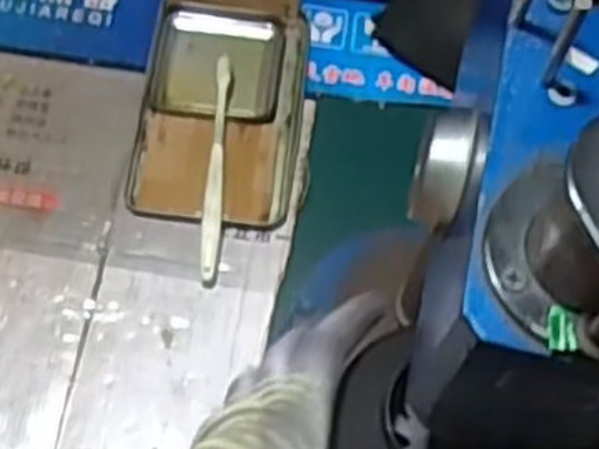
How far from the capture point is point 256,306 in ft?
2.294

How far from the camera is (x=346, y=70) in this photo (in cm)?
79.1

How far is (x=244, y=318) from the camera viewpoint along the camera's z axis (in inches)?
27.31

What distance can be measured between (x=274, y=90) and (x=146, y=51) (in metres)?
0.106

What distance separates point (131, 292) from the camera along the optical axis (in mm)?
693

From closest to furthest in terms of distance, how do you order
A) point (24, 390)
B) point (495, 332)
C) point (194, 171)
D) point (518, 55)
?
1. point (495, 332)
2. point (518, 55)
3. point (24, 390)
4. point (194, 171)

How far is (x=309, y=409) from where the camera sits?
0.440m

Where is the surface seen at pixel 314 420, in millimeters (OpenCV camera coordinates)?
(6, 85, 438)

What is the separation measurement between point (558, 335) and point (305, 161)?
47.8cm

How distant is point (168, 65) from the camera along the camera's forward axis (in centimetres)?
77.0

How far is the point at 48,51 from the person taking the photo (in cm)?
77.7

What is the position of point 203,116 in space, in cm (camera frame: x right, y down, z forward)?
(-7.2, -8.1, 75.2)

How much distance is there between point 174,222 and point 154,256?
29 mm

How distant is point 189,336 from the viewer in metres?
0.684

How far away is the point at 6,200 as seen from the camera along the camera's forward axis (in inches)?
28.18

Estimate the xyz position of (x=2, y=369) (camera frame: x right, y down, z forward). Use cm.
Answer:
(-19.9, 9.8, 66.2)

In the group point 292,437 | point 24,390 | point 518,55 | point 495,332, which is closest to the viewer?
point 495,332

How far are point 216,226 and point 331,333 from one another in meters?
0.252

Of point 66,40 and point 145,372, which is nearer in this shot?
point 145,372

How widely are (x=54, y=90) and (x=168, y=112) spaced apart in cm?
9.4

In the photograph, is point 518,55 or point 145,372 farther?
point 145,372

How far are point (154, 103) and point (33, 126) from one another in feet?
0.307

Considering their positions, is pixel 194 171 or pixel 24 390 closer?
pixel 24 390
